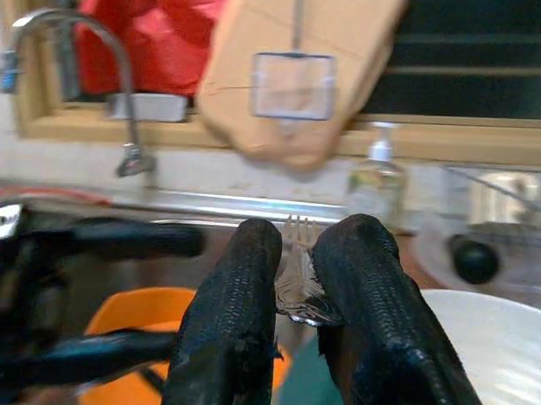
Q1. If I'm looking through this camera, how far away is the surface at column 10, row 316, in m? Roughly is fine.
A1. 0.16 m

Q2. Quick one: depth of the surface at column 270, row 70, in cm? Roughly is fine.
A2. 56 cm

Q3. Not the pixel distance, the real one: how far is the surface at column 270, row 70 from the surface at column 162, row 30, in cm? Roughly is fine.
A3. 25 cm

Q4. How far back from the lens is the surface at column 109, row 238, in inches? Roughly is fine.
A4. 7 in

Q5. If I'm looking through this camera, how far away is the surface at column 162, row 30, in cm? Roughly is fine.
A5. 65 cm

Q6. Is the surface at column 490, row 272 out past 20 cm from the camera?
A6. Yes

